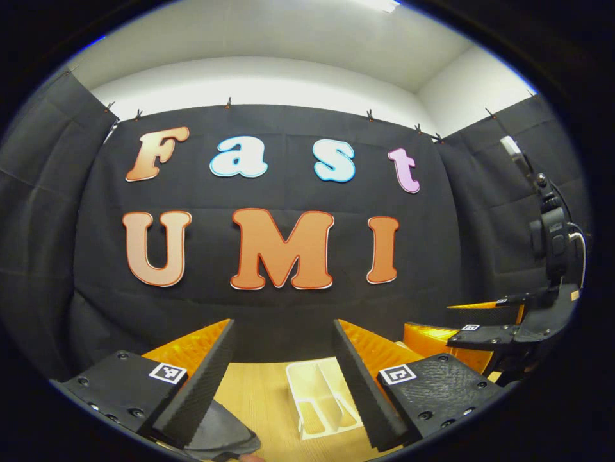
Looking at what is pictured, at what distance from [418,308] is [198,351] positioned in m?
1.130

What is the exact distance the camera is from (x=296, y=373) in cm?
43.4

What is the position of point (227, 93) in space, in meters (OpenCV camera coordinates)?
(-0.402, -0.853, 0.810)

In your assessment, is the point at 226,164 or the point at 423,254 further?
the point at 423,254

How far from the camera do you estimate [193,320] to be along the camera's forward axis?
63.5 cm

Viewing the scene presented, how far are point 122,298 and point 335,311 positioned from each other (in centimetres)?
92.1

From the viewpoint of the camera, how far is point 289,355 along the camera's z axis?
2.383 ft

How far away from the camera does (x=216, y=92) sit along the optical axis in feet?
2.611

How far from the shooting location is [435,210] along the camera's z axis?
1003 millimetres

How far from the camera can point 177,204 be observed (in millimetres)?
660

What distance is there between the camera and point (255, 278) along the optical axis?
0.710 metres

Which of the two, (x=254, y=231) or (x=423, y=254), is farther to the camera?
(x=423, y=254)

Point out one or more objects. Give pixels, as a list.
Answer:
- white bookshelf (319, 398)
- schoolbag (223, 436)

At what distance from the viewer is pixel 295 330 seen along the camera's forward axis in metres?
0.739

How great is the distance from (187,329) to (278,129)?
103.1cm

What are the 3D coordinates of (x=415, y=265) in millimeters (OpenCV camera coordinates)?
(548, 193, 919)

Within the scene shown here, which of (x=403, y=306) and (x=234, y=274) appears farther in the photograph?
(x=403, y=306)

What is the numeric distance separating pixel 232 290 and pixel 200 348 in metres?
0.663
